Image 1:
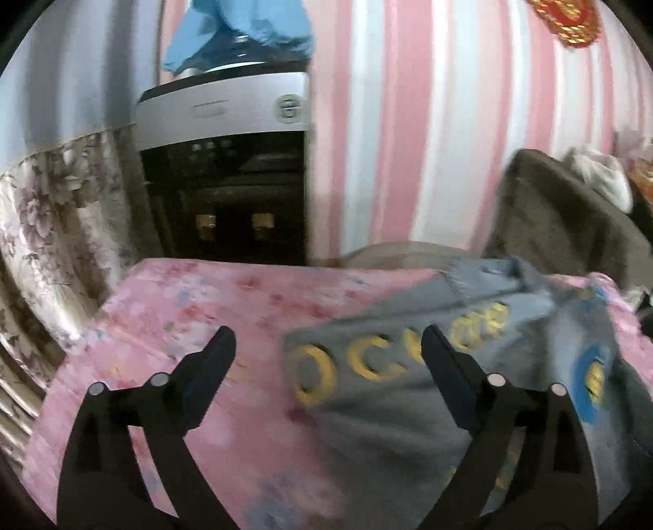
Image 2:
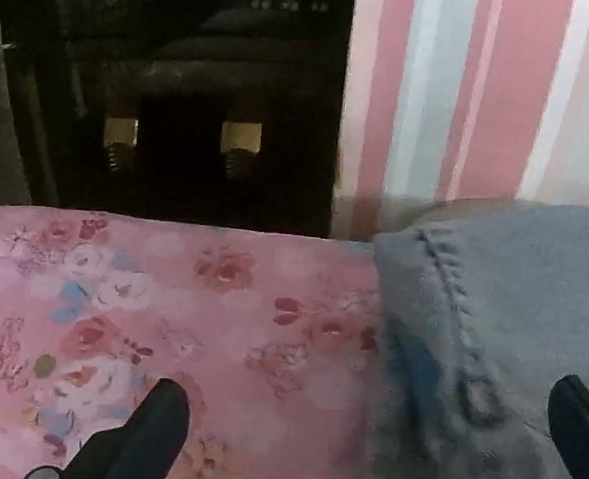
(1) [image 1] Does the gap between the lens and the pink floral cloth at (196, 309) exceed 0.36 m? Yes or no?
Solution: No
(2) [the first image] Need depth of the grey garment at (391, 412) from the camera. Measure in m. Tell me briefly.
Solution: Close to 0.137 m.
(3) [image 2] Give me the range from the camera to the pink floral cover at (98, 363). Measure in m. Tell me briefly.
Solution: The depth is 0.217 m.
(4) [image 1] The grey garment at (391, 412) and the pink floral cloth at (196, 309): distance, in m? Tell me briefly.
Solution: 0.240 m
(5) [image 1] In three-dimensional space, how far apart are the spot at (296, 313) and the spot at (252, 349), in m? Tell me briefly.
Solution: Approximately 0.067 m.
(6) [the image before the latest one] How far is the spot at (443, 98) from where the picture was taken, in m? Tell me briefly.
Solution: 0.564 m from the camera.
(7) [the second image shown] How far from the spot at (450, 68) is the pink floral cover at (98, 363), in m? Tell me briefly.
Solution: ~0.643 m
